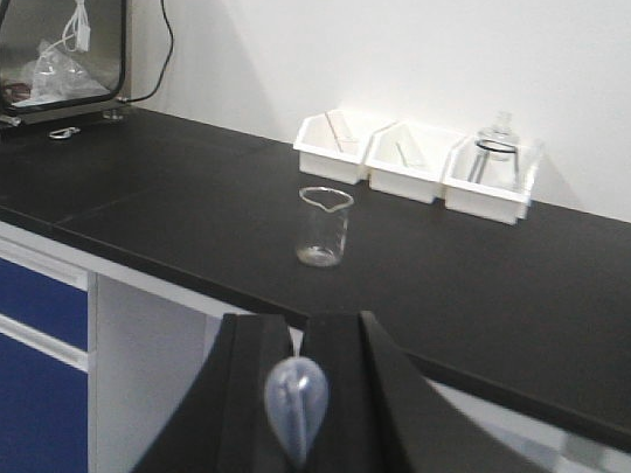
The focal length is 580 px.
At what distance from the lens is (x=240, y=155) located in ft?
4.210

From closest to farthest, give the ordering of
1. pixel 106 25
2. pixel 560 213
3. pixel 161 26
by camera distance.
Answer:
pixel 560 213, pixel 106 25, pixel 161 26

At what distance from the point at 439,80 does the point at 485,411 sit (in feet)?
2.678

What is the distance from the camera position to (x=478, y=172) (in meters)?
1.111

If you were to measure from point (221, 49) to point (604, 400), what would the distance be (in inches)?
46.08

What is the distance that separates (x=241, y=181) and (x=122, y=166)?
23.6cm

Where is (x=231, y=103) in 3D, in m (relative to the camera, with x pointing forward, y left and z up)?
(1.473, 0.217, 0.347)

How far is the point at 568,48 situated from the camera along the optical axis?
44.77 inches

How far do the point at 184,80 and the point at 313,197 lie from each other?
0.840 metres

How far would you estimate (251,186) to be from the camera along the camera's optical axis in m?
1.101

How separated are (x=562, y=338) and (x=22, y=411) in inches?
35.00

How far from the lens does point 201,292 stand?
0.751m

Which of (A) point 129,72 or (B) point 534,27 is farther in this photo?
(A) point 129,72

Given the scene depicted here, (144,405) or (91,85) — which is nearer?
(144,405)

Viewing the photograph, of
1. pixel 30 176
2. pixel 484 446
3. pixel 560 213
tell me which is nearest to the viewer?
pixel 484 446

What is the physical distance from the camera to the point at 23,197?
912mm

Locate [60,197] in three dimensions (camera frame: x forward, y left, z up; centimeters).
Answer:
(93.1, 41.8, 6.3)

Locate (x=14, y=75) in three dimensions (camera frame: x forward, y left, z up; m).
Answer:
(1.172, 0.628, 0.337)

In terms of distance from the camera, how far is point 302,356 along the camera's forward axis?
0.103 meters

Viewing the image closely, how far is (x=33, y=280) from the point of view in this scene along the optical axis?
0.913 metres

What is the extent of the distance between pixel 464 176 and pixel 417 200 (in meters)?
0.114

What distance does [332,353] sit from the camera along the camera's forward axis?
0.107m

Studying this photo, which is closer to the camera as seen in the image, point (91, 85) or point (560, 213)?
point (560, 213)
